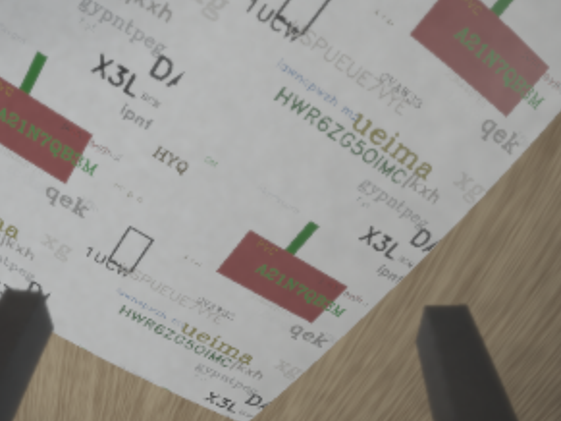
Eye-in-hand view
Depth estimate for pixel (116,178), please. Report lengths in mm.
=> 209 mm
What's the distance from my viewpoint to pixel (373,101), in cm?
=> 19.4 cm
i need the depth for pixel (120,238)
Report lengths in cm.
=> 22.3 cm
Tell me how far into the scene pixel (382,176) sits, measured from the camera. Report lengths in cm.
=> 21.0 cm
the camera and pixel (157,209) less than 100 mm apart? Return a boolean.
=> false
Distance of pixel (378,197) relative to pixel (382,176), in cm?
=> 0.9 cm
